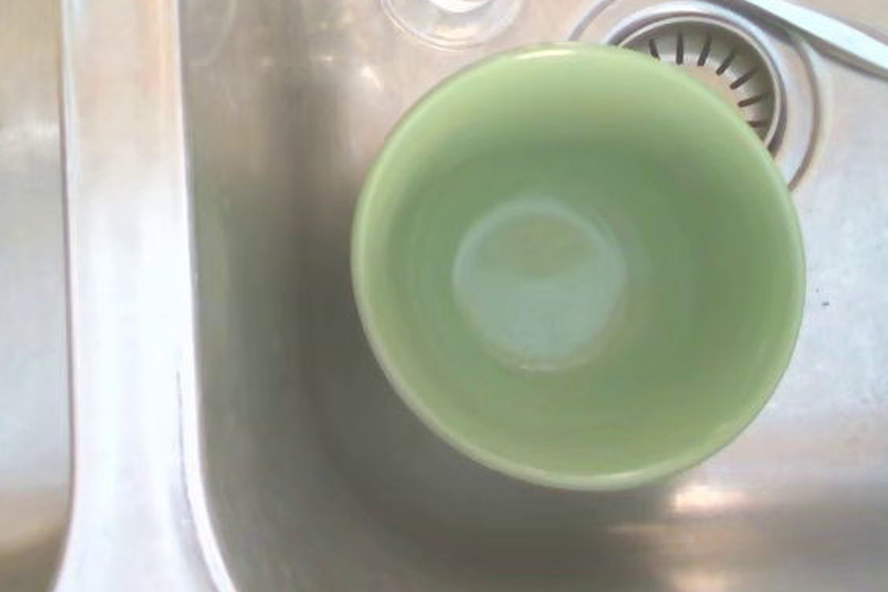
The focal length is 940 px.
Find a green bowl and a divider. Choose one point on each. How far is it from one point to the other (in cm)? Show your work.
Green bowl: at (573, 259), depth ≈ 40.4 cm
Divider: at (118, 259), depth ≈ 21.7 cm
Gap in the image plane ≈ 13.9 cm
Depth gap = 40.4 - 21.7 = 18.7 cm
Distance = √(gap in the image plane² + depth gap²) = √(13.9² + 18.7²) = 23.3 cm
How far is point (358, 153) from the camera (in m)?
0.420
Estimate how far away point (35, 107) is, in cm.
43.1
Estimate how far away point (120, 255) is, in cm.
21.7
